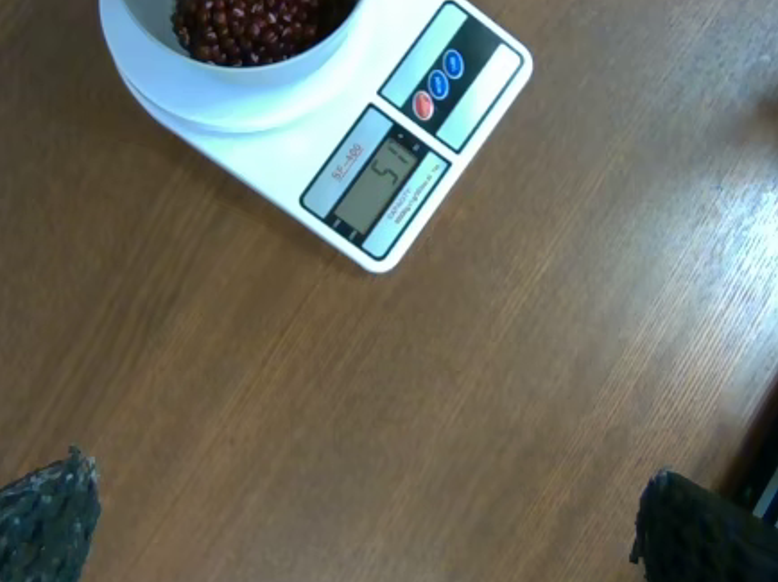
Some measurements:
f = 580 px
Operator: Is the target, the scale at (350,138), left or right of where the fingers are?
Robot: left
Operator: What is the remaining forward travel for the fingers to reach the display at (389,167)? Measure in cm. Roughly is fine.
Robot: 24 centimeters
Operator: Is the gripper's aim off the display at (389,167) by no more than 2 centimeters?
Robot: yes
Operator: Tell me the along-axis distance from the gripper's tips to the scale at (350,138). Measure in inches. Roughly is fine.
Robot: 10 inches
